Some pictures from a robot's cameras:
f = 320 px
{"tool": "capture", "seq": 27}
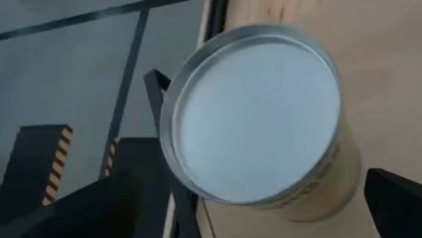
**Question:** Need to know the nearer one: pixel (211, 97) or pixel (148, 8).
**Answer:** pixel (211, 97)

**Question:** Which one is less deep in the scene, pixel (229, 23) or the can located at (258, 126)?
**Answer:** the can located at (258, 126)

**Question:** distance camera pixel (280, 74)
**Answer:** about 0.117 m

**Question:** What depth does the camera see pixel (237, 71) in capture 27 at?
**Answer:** about 0.125 m

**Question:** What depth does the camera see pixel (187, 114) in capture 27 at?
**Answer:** about 0.128 m

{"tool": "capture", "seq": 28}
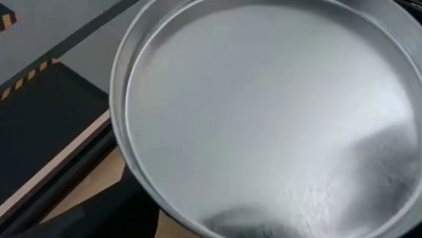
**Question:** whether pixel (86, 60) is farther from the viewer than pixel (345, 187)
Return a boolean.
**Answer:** true

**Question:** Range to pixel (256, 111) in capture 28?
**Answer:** about 0.077 m

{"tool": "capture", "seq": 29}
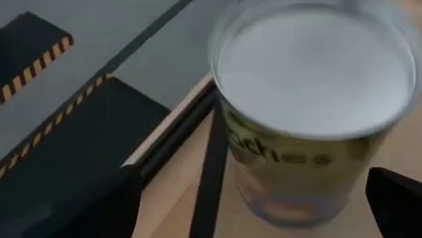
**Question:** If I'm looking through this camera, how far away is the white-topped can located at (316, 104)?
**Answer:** about 0.088 m

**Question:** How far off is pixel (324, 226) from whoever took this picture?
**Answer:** about 0.162 m

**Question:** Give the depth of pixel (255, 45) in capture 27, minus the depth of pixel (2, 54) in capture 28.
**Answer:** -1.483 m

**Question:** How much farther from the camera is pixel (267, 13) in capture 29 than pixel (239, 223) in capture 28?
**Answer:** 0.045 m

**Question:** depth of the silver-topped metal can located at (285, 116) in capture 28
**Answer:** about 0.076 m

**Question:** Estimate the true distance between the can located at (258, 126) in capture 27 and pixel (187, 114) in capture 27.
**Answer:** about 0.030 m

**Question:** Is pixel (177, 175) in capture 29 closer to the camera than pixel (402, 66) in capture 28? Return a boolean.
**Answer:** false

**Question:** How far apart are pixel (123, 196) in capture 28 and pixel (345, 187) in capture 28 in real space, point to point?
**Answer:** about 0.053 m

